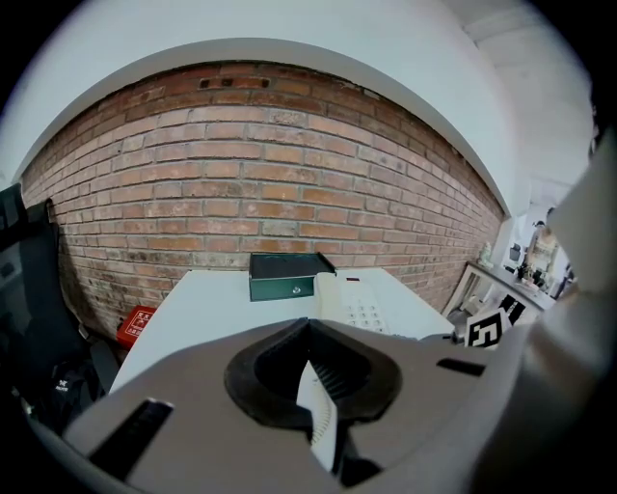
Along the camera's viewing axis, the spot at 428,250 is 27.9 inches out.
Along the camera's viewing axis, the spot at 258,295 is 14.2 inches out.
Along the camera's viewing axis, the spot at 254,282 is 13.5 inches out.
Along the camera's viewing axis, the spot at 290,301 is 15.2 inches out.
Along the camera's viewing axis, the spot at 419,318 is 13.4 inches out.
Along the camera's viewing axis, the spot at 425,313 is 14.3 inches out.
